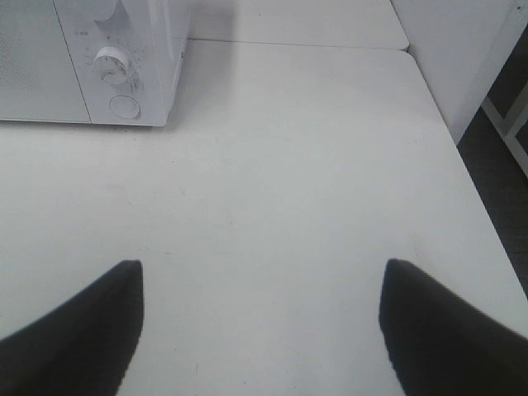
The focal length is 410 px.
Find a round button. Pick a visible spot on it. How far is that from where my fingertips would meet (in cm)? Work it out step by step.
Where the fingertips would meet: pixel (264, 289), depth ≈ 12.0 cm
Round button: pixel (124, 106), depth ≈ 50.3 cm
Ahead = object depth - fingertip depth = 50.3 - 12.0 = 38.3 cm
Right of the fingertips ≈ -17.0 cm
Down from the fingertips ≈ -12.3 cm
Total distance = sqrt(ahead^2 + right^2 + down^2) = sqrt(38.3^2 + (-17.0)^2 + (-12.3)^2) = 43.7 cm
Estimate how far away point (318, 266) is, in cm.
42.9
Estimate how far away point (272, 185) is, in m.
0.50
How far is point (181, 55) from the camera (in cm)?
61.3
